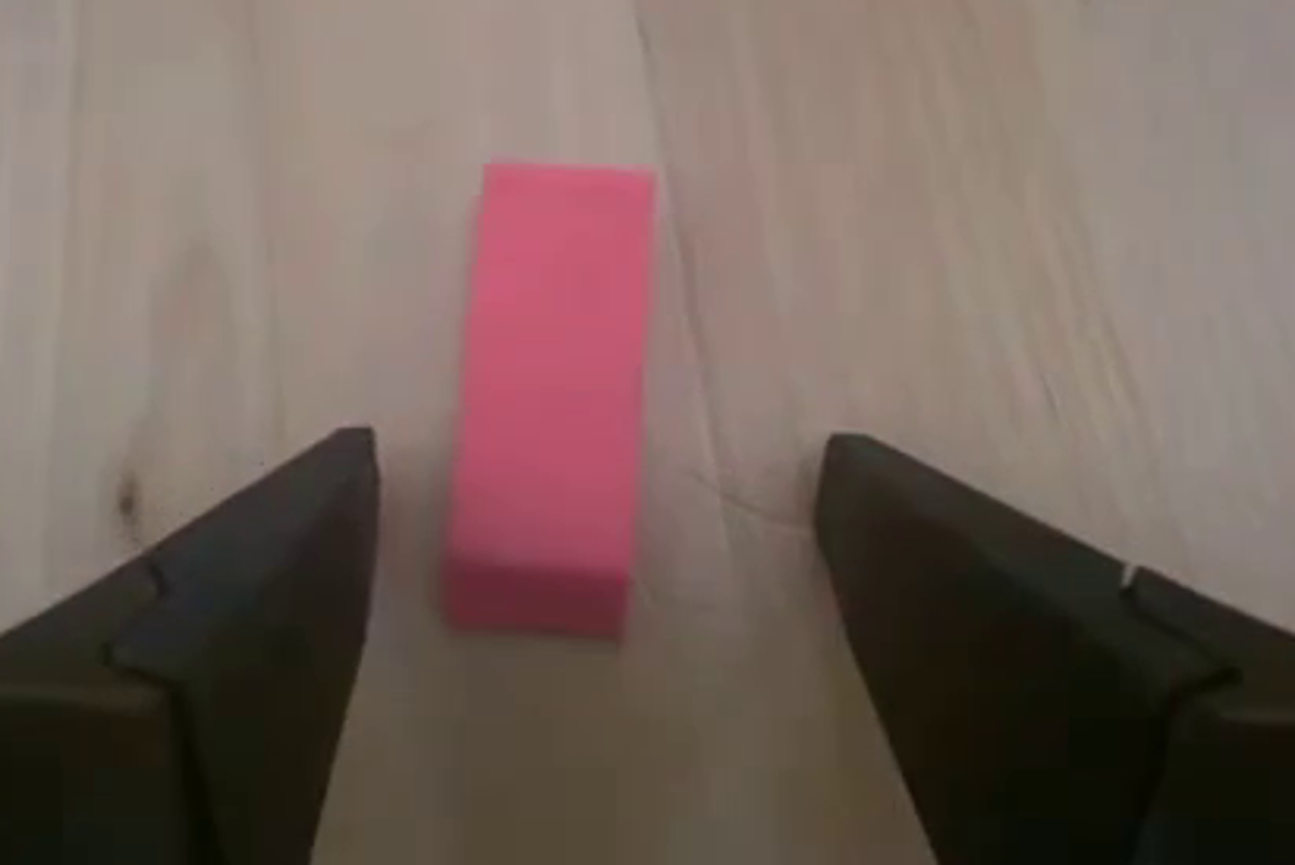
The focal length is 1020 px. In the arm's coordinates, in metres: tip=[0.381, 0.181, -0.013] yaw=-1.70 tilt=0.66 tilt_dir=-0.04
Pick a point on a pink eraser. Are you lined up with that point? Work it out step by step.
Pink eraser: pixel (557, 441)
Going straight down, the gripper lands at: (610, 497)
Error right in the picture ≈ -0.005 m
Error up in the picture ≈ 0.004 m
Picture right, in the arm's axes = (cos(yaw), sin(yaw)) = (cos(-1.70), sin(-1.70)) = (-0.129, -0.992)
Picture up, in the arm's axes = (-sin(yaw), cos(yaw)) = (0.992, -0.129)
Move = error right × picture right + error up × picture up = -0.005 × (-0.129, -0.992) + 0.004 × (0.992, -0.129) = (0.005, 0.004) m
Goal = tip + move = (0.381, 0.181) + (0.005, 0.004) = (0.386, 0.185) m
Length of the move = √(0.005² + 0.004²) = 0.006 m
Lined up (within 0.02 m)? 0.006 < 0.02, so yes
